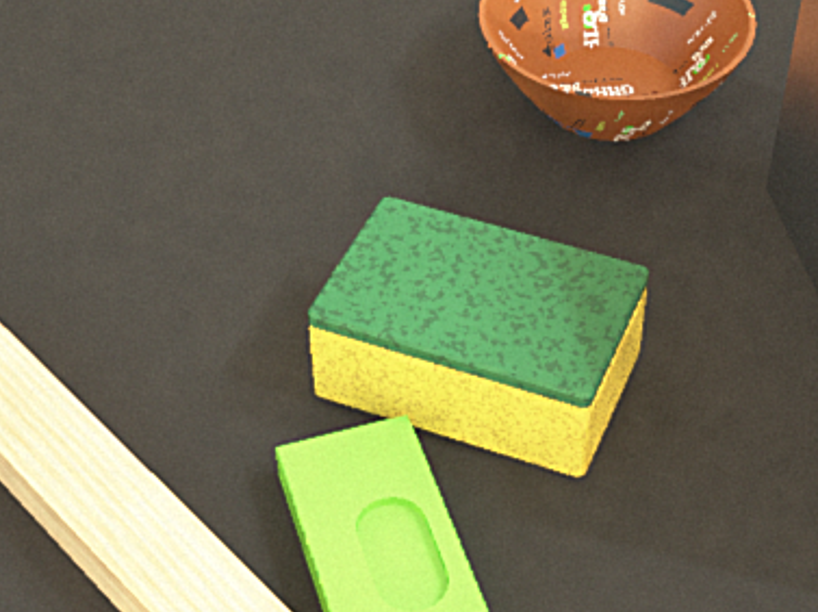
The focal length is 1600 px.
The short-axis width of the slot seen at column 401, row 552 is 0.019 meters.
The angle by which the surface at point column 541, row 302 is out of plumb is 90 degrees.
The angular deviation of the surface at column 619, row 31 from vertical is 37 degrees.
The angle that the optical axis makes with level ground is 45 degrees.
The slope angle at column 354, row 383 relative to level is 90 degrees.
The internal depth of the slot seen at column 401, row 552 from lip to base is 0.003 meters.
